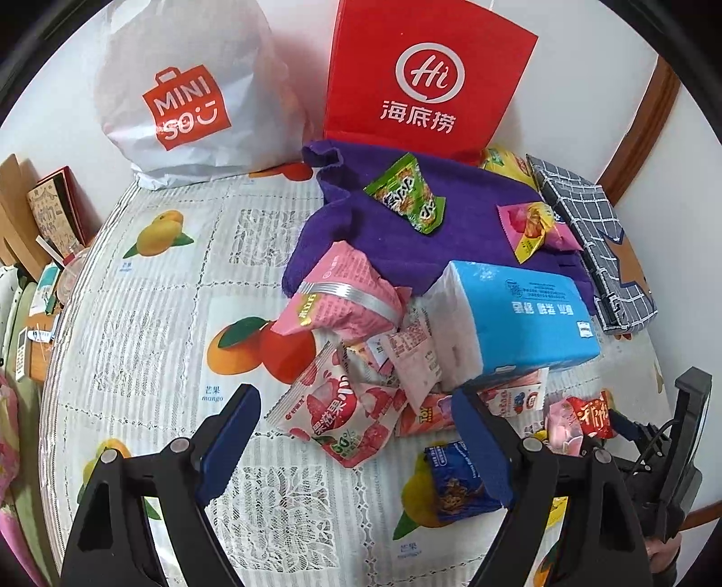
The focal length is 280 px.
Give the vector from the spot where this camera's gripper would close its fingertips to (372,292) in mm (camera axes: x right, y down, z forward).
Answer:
(10, -48, 37)

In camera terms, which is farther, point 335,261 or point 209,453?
point 335,261

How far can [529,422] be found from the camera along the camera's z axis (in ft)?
0.639

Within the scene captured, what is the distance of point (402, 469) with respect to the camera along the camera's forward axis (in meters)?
0.166

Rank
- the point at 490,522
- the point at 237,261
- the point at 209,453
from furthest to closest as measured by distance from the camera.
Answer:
the point at 237,261, the point at 490,522, the point at 209,453

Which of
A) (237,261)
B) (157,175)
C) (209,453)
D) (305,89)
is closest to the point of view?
(209,453)

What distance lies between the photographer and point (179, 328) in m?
0.188

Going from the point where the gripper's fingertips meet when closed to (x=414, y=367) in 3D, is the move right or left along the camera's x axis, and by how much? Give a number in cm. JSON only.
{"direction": "right", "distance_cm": 3.6}

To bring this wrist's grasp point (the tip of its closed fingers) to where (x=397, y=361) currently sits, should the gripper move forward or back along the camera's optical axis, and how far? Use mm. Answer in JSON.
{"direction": "forward", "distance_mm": 34}

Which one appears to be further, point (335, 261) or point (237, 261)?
point (237, 261)

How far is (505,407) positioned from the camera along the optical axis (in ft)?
0.563

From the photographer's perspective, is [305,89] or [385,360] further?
[305,89]

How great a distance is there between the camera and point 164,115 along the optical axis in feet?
0.609

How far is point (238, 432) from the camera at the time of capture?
0.086 meters

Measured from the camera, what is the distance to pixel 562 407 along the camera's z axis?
0.618 ft

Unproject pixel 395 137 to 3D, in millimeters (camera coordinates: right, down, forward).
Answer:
(49, -227, 303)

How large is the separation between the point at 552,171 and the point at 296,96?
0.455 m

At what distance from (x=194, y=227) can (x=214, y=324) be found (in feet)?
0.395

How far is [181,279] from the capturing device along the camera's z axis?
8.24 inches

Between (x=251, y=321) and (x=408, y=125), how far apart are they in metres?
0.296

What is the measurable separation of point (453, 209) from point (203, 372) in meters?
0.321

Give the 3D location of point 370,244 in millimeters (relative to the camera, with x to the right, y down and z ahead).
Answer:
(13, -66, 257)

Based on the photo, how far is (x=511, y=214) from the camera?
31.9 cm

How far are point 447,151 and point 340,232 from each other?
0.226 m

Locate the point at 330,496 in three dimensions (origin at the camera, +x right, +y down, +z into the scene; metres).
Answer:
(-0.017, 0.117, 0.150)

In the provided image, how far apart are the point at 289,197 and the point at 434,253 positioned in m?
0.168

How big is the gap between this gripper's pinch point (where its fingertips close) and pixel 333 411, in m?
0.038
